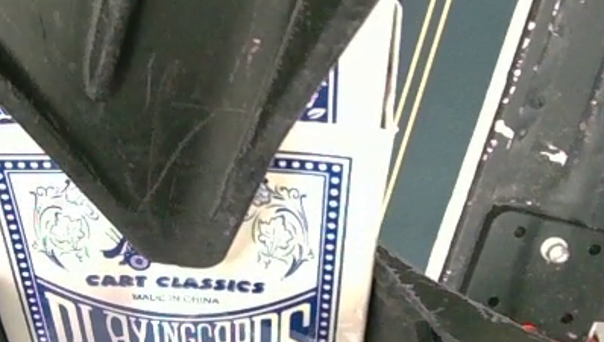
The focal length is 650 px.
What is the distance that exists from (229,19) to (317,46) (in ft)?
0.04

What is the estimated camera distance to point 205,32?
72 millimetres

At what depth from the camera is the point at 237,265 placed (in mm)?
105

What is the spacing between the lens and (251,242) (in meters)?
0.10

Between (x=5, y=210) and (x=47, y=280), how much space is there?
1.5cm

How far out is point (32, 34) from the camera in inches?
2.67

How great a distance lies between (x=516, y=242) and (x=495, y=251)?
0.01m

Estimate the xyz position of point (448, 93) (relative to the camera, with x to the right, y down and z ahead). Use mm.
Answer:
(72, -39, 333)

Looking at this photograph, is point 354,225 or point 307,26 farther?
point 354,225

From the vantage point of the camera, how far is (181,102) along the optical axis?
78 mm

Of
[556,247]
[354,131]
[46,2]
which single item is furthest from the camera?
[556,247]

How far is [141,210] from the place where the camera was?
88 mm

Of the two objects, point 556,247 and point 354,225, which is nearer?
point 354,225

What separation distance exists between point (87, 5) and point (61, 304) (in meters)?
0.06

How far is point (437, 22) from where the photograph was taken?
321mm

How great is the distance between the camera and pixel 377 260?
0.12m

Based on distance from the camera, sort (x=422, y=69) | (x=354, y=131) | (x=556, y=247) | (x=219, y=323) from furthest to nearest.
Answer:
1. (x=556, y=247)
2. (x=422, y=69)
3. (x=219, y=323)
4. (x=354, y=131)

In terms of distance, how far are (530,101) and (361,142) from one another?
268mm

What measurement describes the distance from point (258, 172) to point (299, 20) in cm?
2.3

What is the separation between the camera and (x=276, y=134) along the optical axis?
0.08m

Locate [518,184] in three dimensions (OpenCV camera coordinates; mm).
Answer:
(109, 6, 350)

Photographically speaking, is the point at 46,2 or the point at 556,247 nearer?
the point at 46,2

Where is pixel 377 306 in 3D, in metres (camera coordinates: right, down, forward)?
(0.012, 0.021, 0.108)
